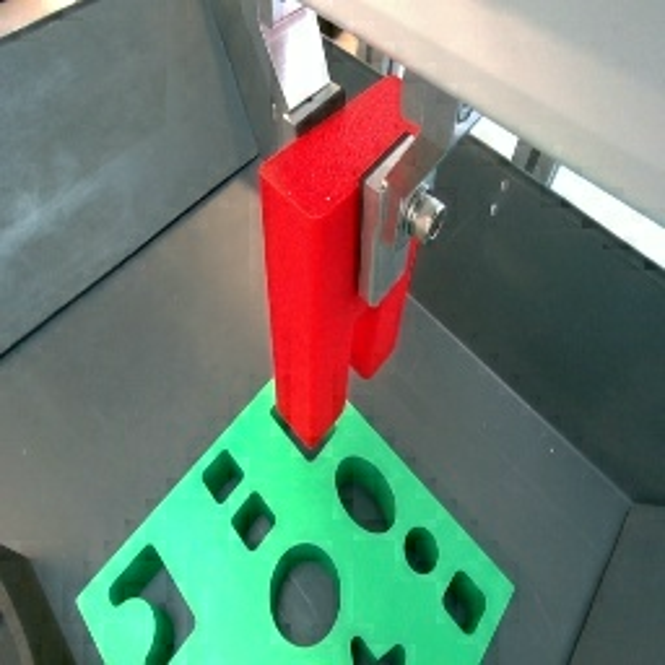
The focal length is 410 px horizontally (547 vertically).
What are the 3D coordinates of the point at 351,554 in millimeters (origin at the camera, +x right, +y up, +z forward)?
(21, -128, 310)

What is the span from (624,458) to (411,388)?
0.648 ft

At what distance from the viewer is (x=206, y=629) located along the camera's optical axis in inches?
11.30

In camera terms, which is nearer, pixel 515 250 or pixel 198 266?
pixel 515 250

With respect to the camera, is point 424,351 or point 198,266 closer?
point 424,351

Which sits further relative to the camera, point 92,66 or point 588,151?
point 92,66

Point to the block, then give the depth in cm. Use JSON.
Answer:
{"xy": [287, 559], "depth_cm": 32.3}

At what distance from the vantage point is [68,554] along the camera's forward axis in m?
0.353

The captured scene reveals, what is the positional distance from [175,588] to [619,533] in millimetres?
399

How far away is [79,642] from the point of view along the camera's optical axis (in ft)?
1.069

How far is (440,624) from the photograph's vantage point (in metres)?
0.290

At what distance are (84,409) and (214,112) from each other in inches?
12.58

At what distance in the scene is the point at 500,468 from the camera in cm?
39.2

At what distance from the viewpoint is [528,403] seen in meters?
0.422

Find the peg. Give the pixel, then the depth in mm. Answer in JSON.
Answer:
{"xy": [313, 287], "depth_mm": 124}

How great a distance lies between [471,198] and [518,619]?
0.274 metres

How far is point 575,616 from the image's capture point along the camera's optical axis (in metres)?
0.339

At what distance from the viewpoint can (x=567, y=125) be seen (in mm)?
64

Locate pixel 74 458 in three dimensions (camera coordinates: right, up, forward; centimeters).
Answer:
(-24.3, -9.2, 38.9)
